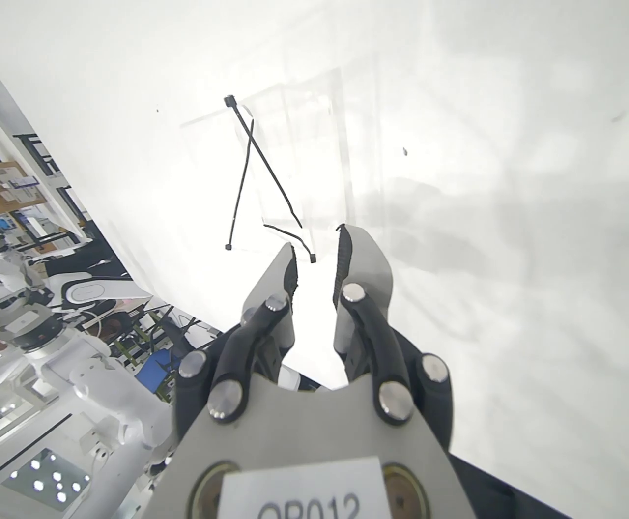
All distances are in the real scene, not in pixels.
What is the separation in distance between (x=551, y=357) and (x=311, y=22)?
0.741 ft

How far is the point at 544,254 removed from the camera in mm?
108

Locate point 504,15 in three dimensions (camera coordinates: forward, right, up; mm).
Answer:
(81, 68, 86)

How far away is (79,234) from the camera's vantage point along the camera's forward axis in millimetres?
1240

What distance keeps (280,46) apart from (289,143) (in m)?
0.051

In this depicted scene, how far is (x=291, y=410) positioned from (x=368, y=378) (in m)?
0.023

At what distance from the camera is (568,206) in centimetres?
9.5

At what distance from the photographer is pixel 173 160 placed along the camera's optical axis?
24.1cm

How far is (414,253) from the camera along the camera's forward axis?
14.4cm

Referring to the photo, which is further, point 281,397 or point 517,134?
point 517,134

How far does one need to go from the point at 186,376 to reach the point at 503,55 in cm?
15.9

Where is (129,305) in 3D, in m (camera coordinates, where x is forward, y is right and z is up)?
(2.493, -2.190, -0.669)

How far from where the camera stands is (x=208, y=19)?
0.463ft

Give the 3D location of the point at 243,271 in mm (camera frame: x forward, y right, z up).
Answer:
(275, -94, -29)

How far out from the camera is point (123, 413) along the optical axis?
55.5cm

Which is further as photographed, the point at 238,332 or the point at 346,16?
the point at 346,16

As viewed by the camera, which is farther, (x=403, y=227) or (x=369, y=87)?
(x=403, y=227)

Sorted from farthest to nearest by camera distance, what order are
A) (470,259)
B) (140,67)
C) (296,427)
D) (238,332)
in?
(140,67) > (470,259) > (238,332) > (296,427)

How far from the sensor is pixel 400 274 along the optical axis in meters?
0.157

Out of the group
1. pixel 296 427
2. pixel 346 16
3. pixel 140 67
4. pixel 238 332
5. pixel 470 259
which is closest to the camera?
pixel 296 427

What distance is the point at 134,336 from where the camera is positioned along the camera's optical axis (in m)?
3.633

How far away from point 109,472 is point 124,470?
0.096 feet

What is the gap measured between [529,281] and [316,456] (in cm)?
13.3
